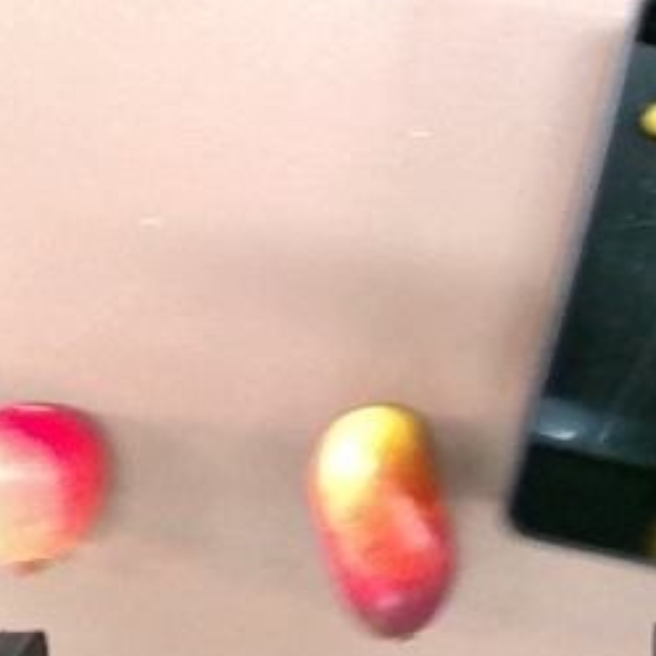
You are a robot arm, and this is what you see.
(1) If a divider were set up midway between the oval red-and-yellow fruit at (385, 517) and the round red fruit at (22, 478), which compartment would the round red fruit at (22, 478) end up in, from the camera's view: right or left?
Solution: left
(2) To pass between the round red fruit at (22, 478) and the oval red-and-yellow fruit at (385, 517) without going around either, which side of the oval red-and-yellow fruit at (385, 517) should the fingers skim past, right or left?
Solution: left
